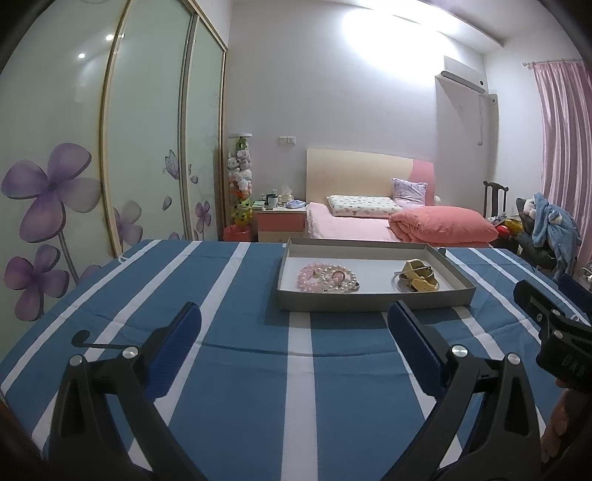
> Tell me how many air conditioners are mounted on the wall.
There is one air conditioner on the wall.
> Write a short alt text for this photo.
A gripper reaches over a blue and white striped surface toward a shallow tray holding two items, with a bedroom behind.
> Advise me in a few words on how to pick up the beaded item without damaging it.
Lift gently, without pulling the strand
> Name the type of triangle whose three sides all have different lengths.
A scalene triangle
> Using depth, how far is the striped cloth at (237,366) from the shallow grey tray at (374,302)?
19.4 cm.
